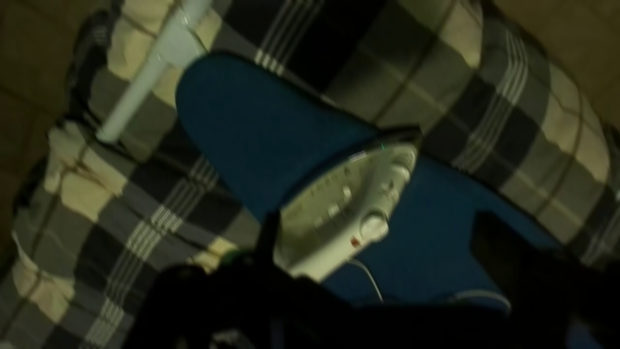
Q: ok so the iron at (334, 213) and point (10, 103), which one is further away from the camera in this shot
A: Point (10, 103).
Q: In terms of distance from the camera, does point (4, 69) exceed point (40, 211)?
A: Yes.
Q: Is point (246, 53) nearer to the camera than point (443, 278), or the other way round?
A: Point (246, 53).
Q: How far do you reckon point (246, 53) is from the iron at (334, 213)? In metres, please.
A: Approx. 0.233 m.
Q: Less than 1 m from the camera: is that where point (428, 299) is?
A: Yes.
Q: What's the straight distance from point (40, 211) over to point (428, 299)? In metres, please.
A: Approx. 0.657 m.
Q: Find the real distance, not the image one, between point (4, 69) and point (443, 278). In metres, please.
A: Approx. 1.451 m.
